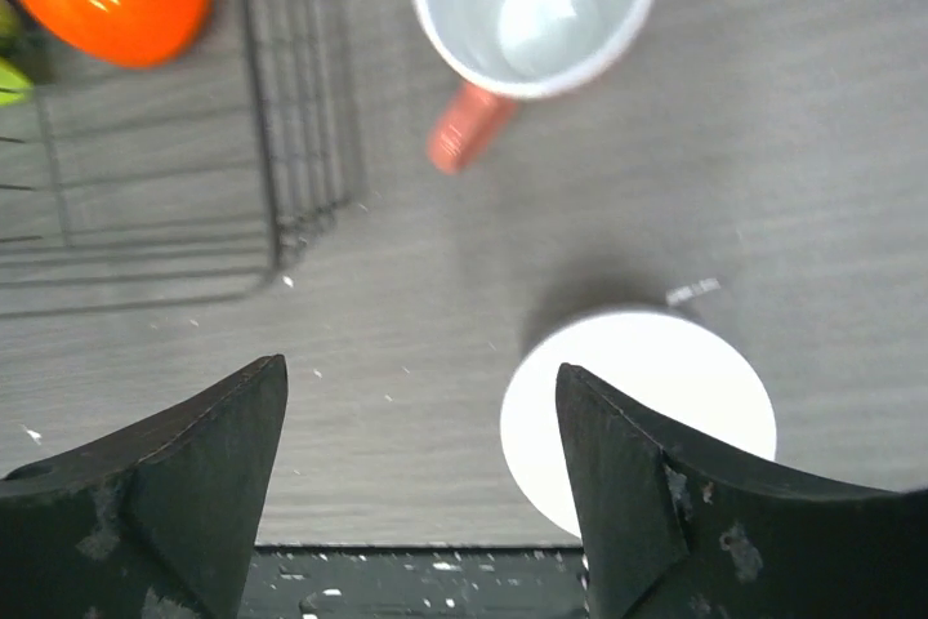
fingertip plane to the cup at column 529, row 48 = 20.3 cm
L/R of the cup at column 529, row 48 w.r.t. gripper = Right
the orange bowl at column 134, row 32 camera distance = 28.6 cm
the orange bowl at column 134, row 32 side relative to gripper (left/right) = Left
